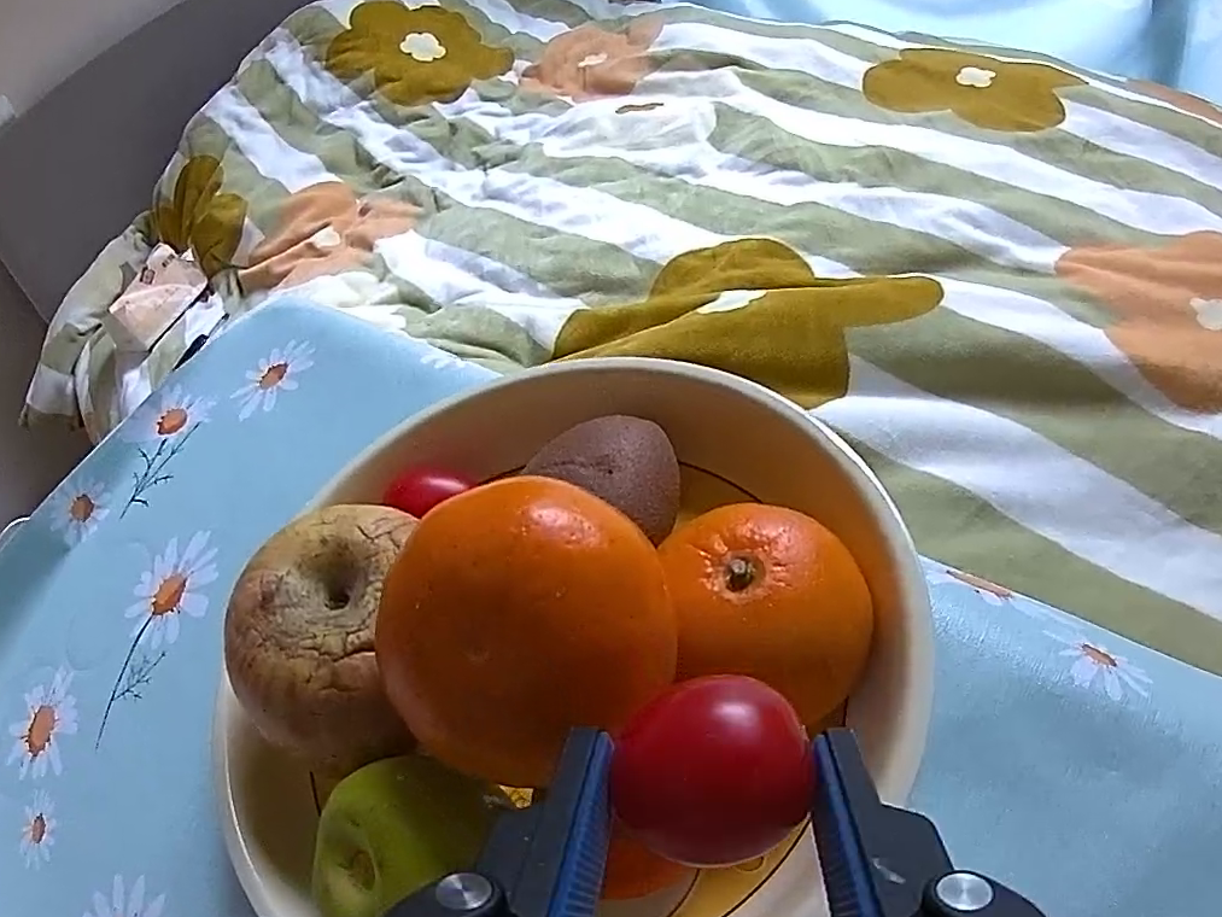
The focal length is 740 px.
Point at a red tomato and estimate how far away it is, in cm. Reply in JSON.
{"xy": [713, 777], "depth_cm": 10.8}
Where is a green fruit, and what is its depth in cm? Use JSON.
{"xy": [404, 822], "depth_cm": 13.4}
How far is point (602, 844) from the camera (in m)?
0.107
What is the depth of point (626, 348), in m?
0.538
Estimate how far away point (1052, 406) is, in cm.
45.8
